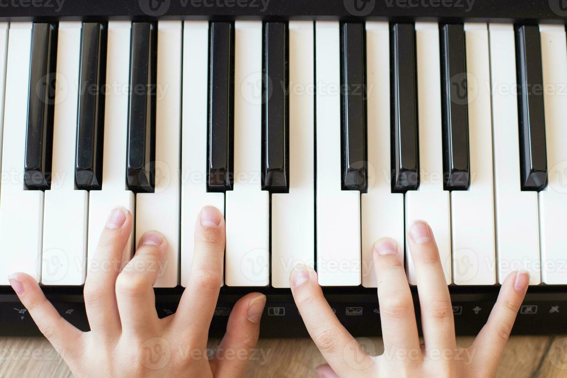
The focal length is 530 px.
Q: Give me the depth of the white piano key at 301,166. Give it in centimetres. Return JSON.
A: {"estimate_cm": 27.6}
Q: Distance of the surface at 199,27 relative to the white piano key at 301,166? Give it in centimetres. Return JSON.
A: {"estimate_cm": 9.3}
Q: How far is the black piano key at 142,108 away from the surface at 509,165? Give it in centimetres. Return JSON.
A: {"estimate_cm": 19.5}
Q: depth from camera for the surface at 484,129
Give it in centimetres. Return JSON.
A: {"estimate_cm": 28.1}
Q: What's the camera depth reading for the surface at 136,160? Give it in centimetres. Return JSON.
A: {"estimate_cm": 26.9}
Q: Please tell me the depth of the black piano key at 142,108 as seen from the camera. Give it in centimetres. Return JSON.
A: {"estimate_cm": 27.2}
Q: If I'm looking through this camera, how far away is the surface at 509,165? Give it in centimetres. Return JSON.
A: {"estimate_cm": 27.9}
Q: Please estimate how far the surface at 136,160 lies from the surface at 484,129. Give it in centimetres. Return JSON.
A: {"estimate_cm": 18.3}
